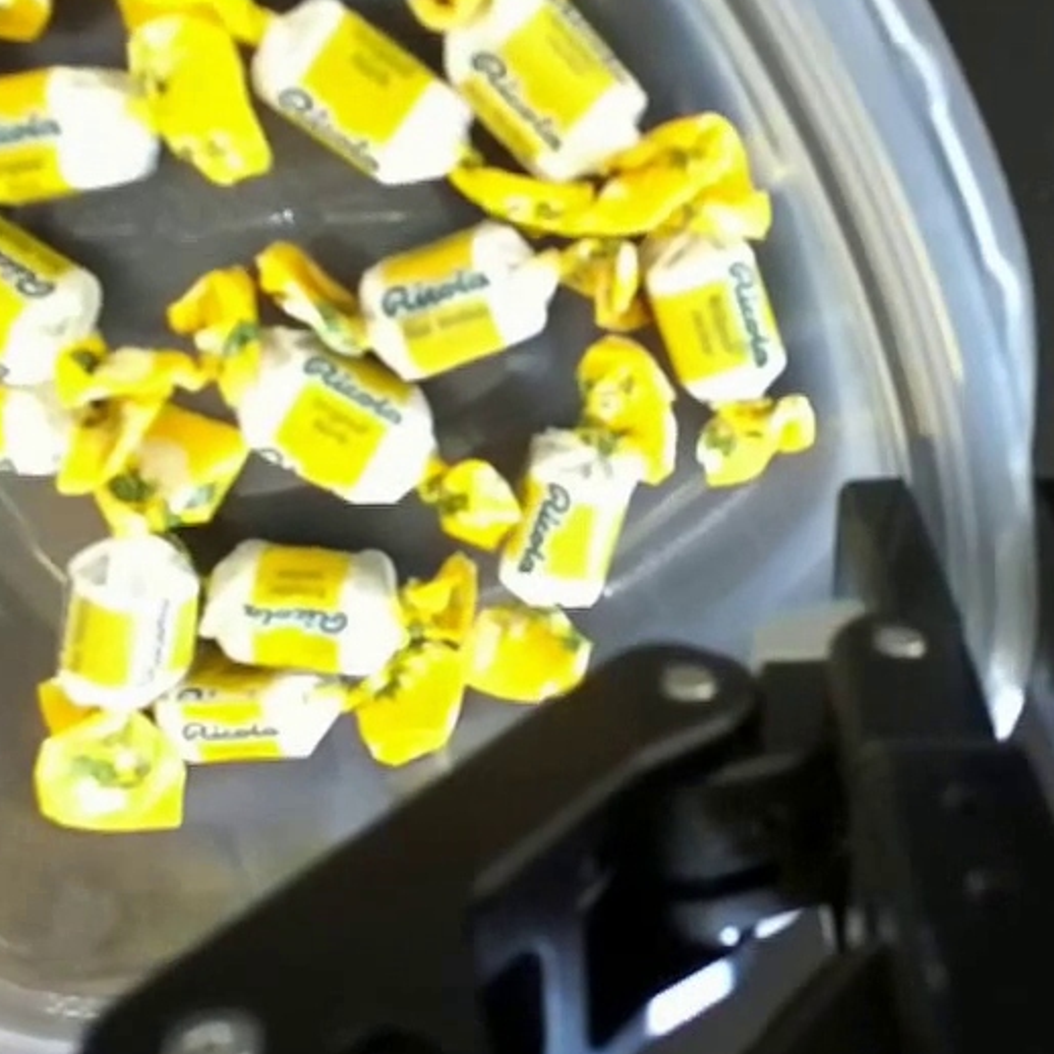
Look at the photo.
Check the length of the candy. [centimetres] Roughly is fine.
Answer:
3
3 centimeters of clearance, enough for the candy? Answer yes or no.
Answer:
Yes
